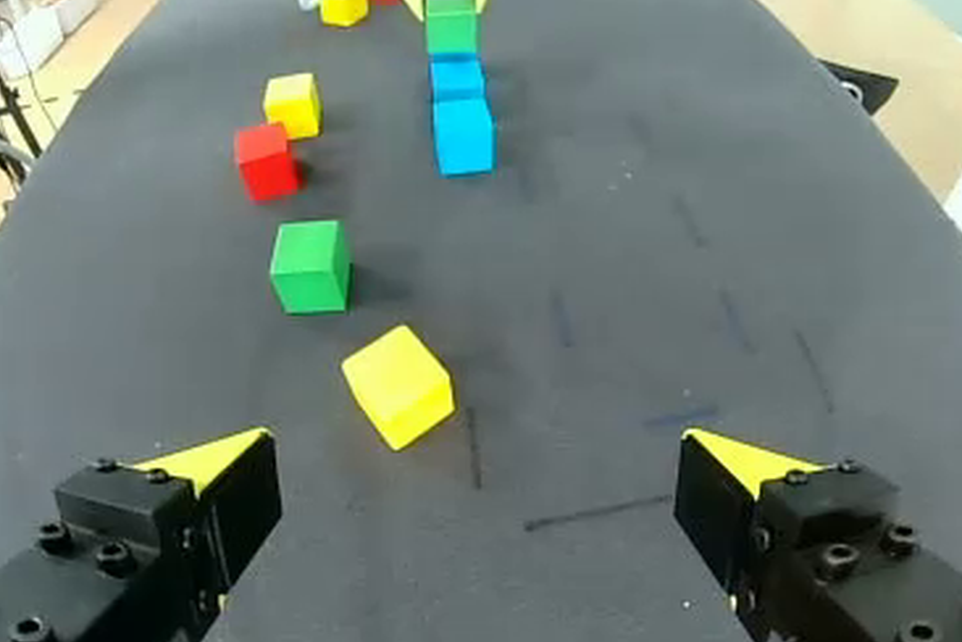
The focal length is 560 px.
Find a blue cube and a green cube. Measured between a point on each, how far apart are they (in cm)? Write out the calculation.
Blue cube: pixel (461, 119), depth ≈ 29.9 cm
Green cube: pixel (308, 261), depth ≈ 23.1 cm
Offset in the image plane ≈ 9.8 cm
Depth offset = 29.9 − 23.1 = 6.8 cm
Straight-line distance = √(offset in the image plane² + depth offset²) = √(9.8² + 6.8²) = 11.9 cm
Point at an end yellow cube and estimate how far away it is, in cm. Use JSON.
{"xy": [343, 6], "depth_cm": 43.3}
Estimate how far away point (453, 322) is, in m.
0.247
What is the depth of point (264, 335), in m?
0.240
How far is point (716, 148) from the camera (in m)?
0.331
